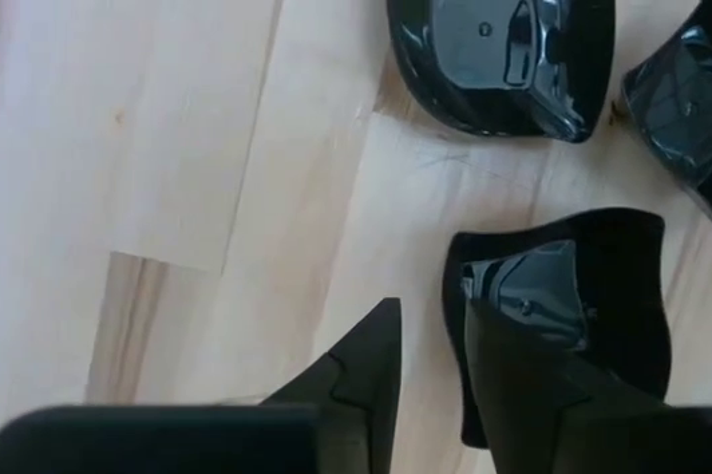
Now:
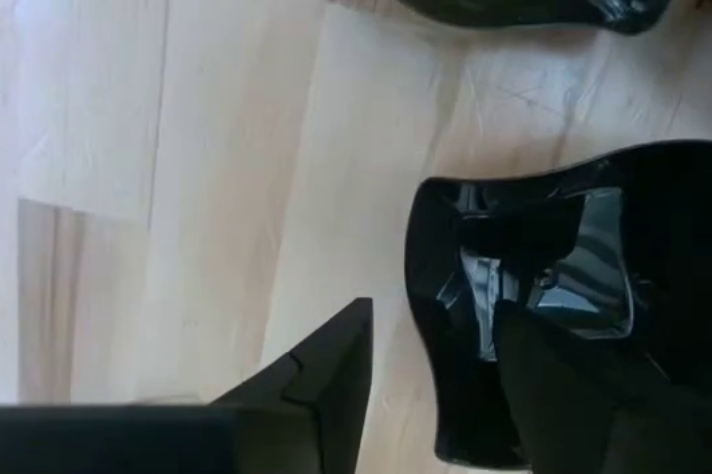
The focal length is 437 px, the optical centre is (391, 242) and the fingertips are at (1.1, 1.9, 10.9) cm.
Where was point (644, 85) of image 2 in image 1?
[582, 172]
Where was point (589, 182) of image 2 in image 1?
[553, 236]
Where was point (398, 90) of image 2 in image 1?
[421, 172]
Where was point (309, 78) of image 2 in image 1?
[357, 163]
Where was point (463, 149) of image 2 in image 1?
[466, 213]
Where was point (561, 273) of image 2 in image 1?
[537, 303]
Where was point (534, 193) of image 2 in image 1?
[519, 243]
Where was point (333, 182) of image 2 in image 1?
[371, 239]
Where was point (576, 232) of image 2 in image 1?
[546, 271]
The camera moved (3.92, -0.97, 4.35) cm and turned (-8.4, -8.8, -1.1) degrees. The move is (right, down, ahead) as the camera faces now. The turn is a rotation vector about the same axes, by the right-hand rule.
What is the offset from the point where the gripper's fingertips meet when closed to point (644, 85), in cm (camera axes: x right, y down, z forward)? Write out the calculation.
Match in image 1: (582, 172)
Lens distortion: small
With the camera's turn undone = (582, 172) rotated by (8.4, 8.8, 1.1) degrees = (680, 100)
Disparity in x = 680 - 644 = 36 px
Pixels from centre = 680 - 391 = 289 px
Depth = (focal length · move right - pixels from centre · move ahead) / disparity = (437 · 3.92 - 289 · 4.35) / 36 = (1713.04 - 1257.15) / 36 = 455.89 / 36 = 12.7 cm
Right of the camera = (x - centre x) · depth / focal length = (644 - 391) · 12.7 / 437 = 7.4 cm
Down from the camera = (y - centre y) · depth / focal length = (85 - 242) · 12.7 / 437 = -4.6 cm
From the fingertips = (right, down, depth) - fingertips = (7.4, -4.6, 12.7) - (1.1, 1.9, 10.9) = (6.3, -6.5, 1.8) cm
Between the fingers? no
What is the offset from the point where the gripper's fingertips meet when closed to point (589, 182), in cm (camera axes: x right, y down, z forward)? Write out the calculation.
Match in image 1: (553, 236)
Lens distortion: small
With the camera's turn undone = (553, 236) rotated by (8.4, 8.8, 1.1) degrees = (638, 172)
Disparity in x = 638 - 589 = 49 px
Pixels from centre = 638 - 391 = 247 px
Depth = (focal length · move right - pixels from centre · move ahead) / disparity = (437 · 3.92 - 247 · 4.35) / 49 = (1713.04 - 1074.45) / 49 = 638.59 / 49 = 13.0 cm
Right of the camera = (x - centre x) · depth / focal length = (589 - 391) · 13.0 / 437 = 5.9 cm
Down from the camera = (y - centre y) · depth / focal length = (182 - 242) · 13.0 / 437 = -1.8 cm
From the fingertips = (right, down, depth) - fingertips = (5.9, -1.8, 13.0) - (1.1, 1.9, 10.9) = (4.8, -3.7, 2.1) cm
Between the fingers? no
